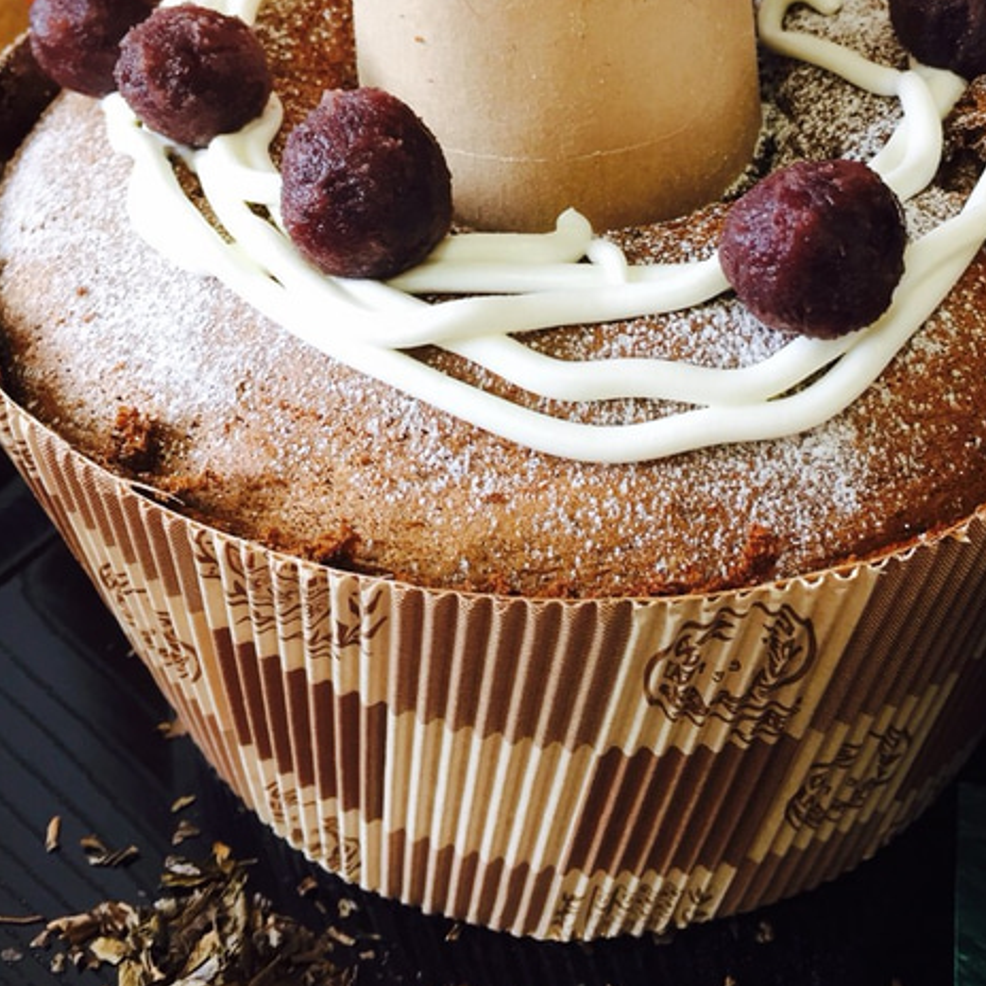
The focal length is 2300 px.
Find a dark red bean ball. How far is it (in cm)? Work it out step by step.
Pixel: (364, 185)
Opposite edges: (345, 90), (383, 277)
Size in the image = √((383 - 345)² + (277 - 90)²) = 191 px
Actual size ≈ 2.5 cm
Depth = focal length × actual size / size in the image = 2300 × 2.5 / 191 = 30.1 cm
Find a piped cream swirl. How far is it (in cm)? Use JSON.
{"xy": [572, 256], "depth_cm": 31.5}
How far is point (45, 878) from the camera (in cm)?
35.8
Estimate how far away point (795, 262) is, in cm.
29.0
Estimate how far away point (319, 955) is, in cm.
34.8
